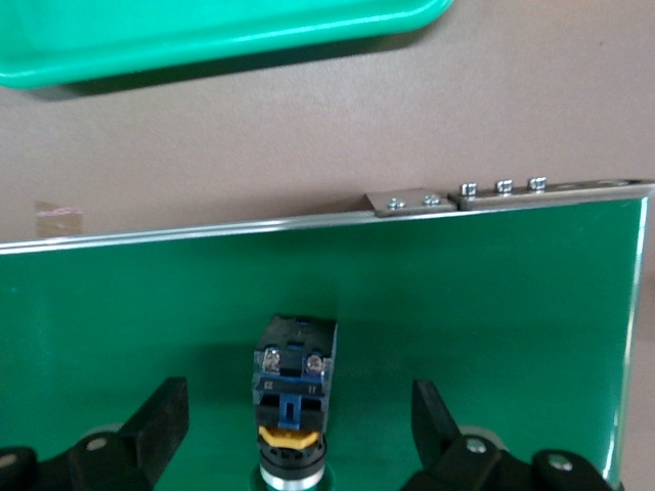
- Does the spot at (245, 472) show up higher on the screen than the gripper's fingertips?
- no
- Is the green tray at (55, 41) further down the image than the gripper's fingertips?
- no
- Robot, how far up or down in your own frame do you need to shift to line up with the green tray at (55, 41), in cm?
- up 16.6 centimeters
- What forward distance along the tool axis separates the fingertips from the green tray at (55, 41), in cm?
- 7.4 centimeters
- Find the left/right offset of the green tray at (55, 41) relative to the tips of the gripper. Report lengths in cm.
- left 14.0 centimeters
